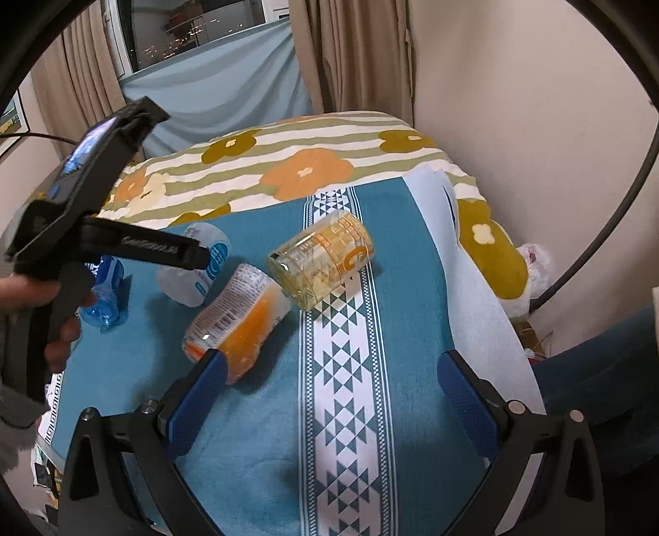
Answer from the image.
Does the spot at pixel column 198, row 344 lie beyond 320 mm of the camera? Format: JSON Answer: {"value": false}
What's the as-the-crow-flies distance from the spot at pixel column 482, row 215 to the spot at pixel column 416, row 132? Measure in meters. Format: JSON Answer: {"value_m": 0.618}
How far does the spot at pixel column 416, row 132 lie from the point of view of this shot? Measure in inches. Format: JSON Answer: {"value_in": 32.9}
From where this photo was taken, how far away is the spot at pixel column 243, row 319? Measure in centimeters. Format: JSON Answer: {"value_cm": 17.5}
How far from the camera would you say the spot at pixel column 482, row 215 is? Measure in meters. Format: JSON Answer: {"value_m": 0.425}
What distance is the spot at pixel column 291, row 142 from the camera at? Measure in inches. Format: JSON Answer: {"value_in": 33.5}
